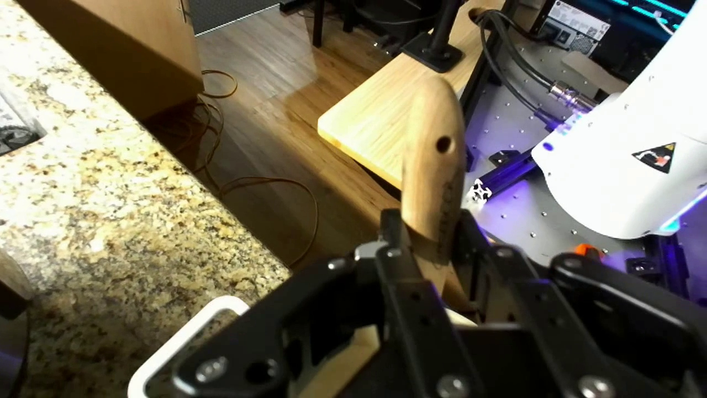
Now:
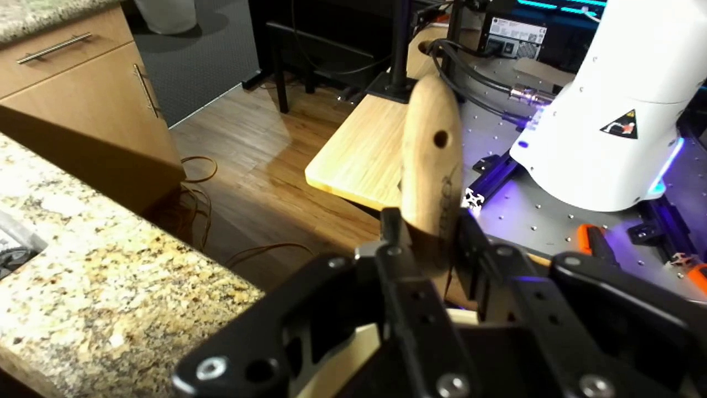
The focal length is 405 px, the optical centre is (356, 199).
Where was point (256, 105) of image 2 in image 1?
[290, 32]
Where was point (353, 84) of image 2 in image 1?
[393, 33]
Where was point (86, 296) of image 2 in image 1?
[76, 194]
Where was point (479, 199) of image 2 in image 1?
[486, 192]
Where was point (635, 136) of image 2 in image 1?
[666, 170]
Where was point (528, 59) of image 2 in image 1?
[580, 55]
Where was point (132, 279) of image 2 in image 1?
[123, 188]
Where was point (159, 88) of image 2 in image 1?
out of view
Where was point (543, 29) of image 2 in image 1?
[606, 25]
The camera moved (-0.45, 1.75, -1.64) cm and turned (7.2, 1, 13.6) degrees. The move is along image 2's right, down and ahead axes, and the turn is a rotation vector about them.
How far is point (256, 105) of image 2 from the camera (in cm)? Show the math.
Match in image 1: (290, 32)
Lens distortion: small
With the camera's turn undone = (290, 32) rotated by (-7.2, -1, -13.6) degrees = (255, 108)
Disparity in y = 108 - 105 = 3 px, too small to triangulate
Depth by eye ≈ 223.0 cm
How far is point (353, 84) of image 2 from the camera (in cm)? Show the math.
Match in image 1: (393, 33)
Lens distortion: small
With the camera's turn undone = (393, 33) rotated by (-7.2, -1, -13.6) degrees = (352, 86)
Disparity in y = 86 - 84 = 2 px, too small to triangulate
Depth by eye ≈ 216.4 cm
